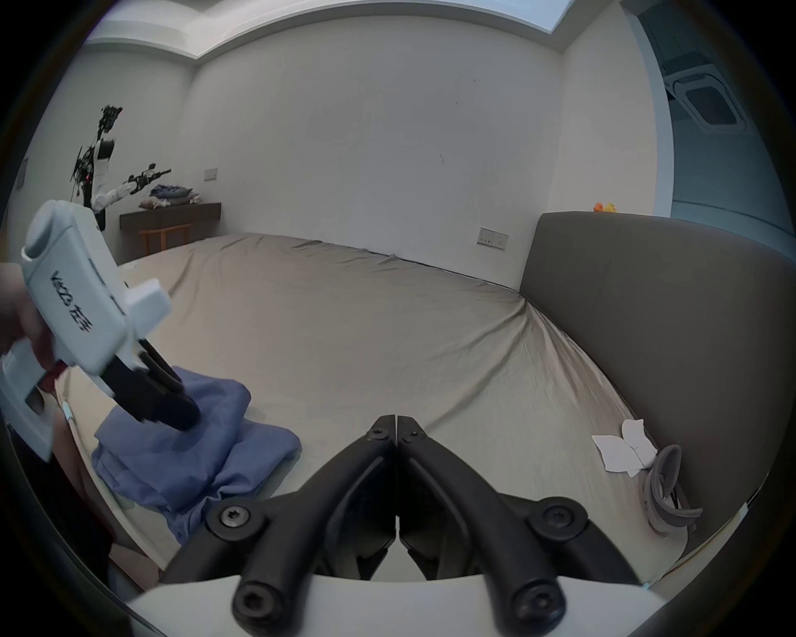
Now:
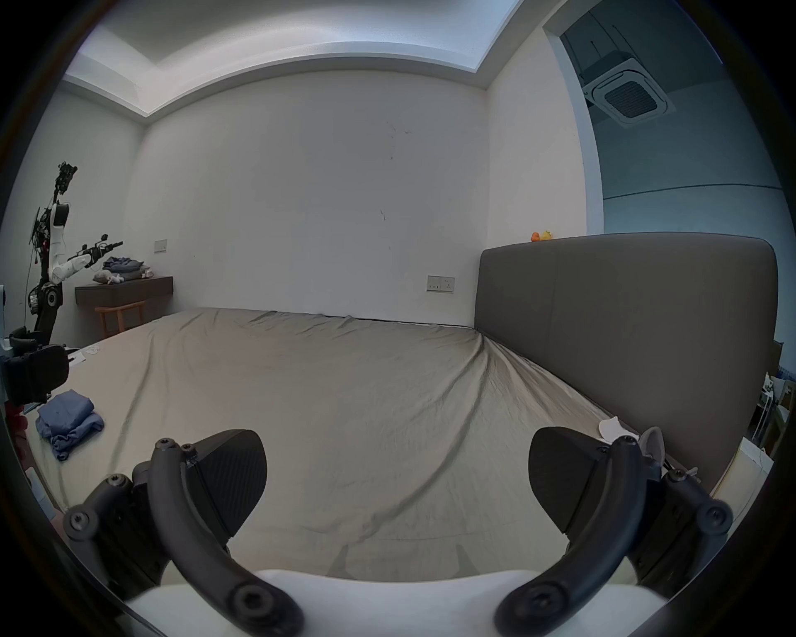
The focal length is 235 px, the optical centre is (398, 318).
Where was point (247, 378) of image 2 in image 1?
[276, 294]
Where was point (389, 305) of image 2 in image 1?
[436, 251]
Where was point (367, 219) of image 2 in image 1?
[426, 161]
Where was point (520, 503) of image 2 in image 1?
[521, 478]
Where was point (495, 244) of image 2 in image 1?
[556, 208]
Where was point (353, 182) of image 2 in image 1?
[414, 123]
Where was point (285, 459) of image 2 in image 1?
[289, 370]
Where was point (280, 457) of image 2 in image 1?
[285, 368]
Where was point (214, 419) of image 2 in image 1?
[233, 326]
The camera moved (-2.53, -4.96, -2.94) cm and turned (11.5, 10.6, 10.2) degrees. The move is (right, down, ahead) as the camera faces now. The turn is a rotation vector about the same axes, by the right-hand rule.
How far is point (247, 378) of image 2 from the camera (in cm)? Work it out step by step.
In image 1: (276, 294)
Lens distortion: too large to triangulate
Depth by eye: about 56.1 cm
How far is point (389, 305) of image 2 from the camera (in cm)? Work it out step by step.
In image 1: (436, 251)
Lens distortion: small
Without the rotation = (436, 251) rotated by (-11.5, -10.6, -10.2) degrees = (384, 299)
Parallax in y = 299 - 305 = -6 px, too small to triangulate
Depth by eye: about 144.7 cm
